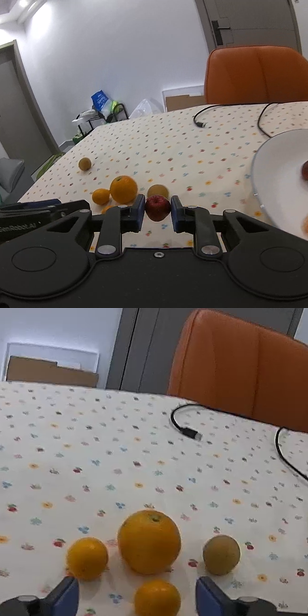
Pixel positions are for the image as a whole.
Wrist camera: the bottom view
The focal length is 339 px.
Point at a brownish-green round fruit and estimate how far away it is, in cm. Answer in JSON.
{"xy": [221, 555], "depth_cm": 21.2}
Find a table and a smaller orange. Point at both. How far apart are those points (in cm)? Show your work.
Table: pixel (34, 454), depth ≈ 28.6 cm
Smaller orange: pixel (87, 557), depth ≈ 18.3 cm
Gap in the image plane ≈ 9.7 cm
Depth gap = 28.6 - 18.3 = 10.3 cm
Total distance = √(gap in the image plane² + depth gap²) = √(9.7² + 10.3²) = 14.1 cm
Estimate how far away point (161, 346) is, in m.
1.51
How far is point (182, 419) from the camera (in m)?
0.43
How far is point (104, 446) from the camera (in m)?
0.32
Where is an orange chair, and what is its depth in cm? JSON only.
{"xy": [256, 373], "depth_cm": 62.9}
